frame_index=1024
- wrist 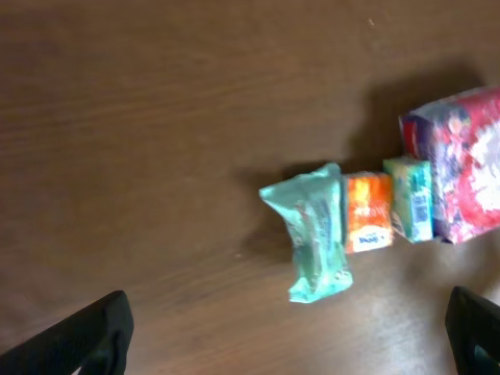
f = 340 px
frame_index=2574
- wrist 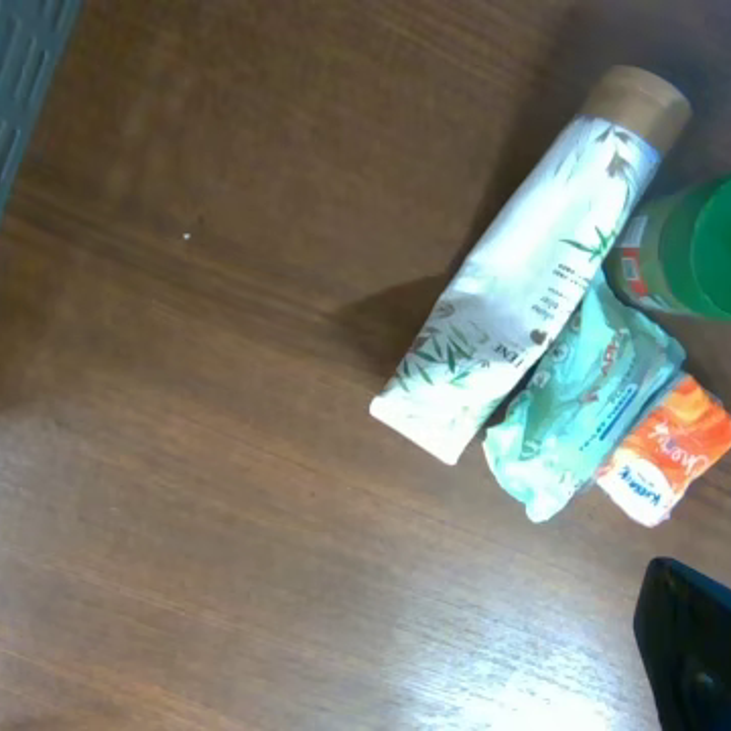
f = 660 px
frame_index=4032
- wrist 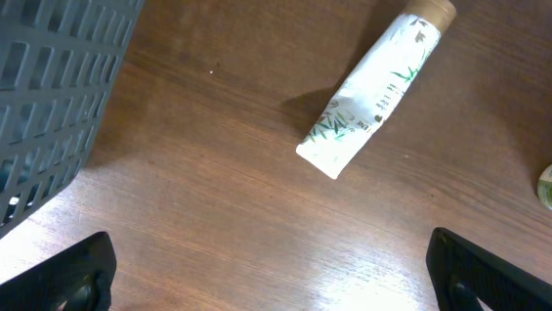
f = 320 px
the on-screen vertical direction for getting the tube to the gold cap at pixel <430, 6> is up
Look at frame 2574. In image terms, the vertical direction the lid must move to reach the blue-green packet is down.
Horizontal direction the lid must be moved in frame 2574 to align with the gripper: left.
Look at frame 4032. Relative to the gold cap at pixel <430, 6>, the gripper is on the left.
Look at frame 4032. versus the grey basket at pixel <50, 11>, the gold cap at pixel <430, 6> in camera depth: farther
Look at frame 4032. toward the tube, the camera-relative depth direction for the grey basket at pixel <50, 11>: farther
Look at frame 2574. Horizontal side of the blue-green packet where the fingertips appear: left
